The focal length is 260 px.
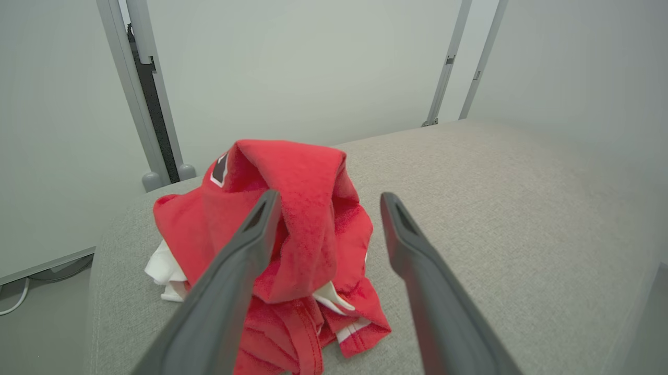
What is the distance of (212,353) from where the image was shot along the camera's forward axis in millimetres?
52

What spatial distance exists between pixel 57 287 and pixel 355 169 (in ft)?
2.563

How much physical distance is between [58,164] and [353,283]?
2.135 feet

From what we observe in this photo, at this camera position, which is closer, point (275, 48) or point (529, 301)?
point (529, 301)

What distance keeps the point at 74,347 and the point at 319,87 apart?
842mm

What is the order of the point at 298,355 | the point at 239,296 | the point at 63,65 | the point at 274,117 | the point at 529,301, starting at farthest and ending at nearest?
the point at 274,117, the point at 63,65, the point at 529,301, the point at 298,355, the point at 239,296

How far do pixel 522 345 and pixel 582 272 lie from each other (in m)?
0.163

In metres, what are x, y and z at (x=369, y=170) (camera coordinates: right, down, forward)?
(0.063, -0.027, 0.442)

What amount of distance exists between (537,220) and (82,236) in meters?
0.922

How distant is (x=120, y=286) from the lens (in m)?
0.254

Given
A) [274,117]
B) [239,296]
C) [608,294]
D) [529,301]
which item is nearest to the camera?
[239,296]

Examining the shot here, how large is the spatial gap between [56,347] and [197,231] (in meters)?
0.616

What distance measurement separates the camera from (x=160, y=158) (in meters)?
0.608

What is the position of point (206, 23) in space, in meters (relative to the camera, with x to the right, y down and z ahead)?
(-0.261, -0.339, 0.517)

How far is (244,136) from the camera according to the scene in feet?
2.303

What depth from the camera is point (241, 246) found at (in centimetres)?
7.7

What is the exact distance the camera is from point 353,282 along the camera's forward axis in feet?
0.617

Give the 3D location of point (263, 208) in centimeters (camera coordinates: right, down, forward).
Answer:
(-2.5, 0.8, 9.4)

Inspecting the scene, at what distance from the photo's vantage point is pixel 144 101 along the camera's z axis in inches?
20.98

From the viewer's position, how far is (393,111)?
1.012 meters

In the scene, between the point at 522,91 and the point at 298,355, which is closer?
the point at 298,355

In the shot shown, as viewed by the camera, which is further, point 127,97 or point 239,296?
point 127,97

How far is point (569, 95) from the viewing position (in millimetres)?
746
